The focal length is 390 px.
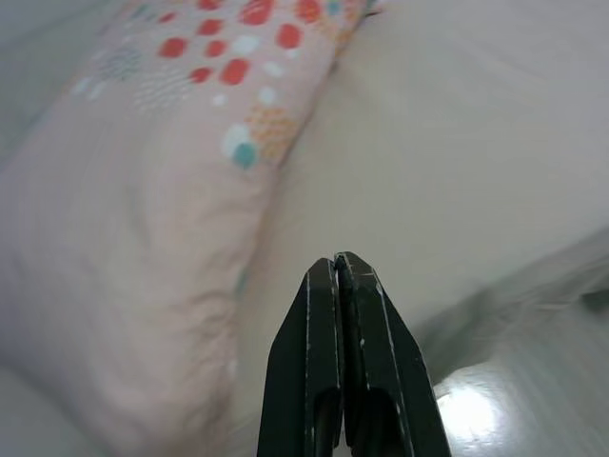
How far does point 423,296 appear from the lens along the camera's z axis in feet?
1.23

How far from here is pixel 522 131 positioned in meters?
0.42

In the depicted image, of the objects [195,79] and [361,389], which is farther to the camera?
[195,79]

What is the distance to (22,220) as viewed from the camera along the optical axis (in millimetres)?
348

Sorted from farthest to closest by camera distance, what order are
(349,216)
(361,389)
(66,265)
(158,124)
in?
(349,216)
(158,124)
(66,265)
(361,389)

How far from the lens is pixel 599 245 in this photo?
14.37 inches

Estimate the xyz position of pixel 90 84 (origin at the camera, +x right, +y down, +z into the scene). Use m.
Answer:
(-0.235, -0.160, 0.424)

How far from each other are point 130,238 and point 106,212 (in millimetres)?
36

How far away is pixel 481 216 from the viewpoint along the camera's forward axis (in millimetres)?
393

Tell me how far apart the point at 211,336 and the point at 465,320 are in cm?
24.3

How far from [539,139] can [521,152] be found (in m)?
0.03

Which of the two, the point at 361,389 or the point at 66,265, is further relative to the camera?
the point at 66,265

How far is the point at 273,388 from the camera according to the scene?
68mm

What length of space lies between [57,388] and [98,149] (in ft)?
0.69

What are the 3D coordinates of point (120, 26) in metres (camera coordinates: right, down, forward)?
(-0.234, -0.260, 0.490)

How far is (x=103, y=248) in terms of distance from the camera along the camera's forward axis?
1.022ft

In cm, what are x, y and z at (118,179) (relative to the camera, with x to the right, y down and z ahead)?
(-16.2, -4.4, 33.7)

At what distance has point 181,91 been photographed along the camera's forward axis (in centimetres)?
37.2

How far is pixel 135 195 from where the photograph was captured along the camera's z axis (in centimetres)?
32.6

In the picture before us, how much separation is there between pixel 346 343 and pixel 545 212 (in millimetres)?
382

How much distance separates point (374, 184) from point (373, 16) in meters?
0.28

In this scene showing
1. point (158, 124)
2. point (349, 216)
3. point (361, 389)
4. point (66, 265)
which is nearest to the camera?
point (361, 389)

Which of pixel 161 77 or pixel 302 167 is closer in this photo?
pixel 161 77
